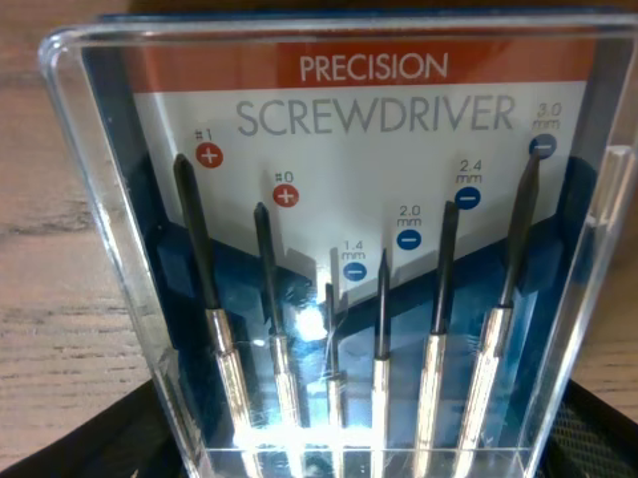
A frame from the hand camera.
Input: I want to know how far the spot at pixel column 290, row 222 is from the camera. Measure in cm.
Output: 6.5 cm.
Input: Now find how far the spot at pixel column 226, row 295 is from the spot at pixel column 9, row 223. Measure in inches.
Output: 1.6 in.
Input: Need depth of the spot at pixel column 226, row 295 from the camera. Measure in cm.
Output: 7.1 cm.
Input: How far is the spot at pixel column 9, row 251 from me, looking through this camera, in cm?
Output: 8.2 cm.
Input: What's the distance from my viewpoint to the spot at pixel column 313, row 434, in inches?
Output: 3.3 in.
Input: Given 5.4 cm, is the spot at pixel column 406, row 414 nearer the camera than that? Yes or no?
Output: No.
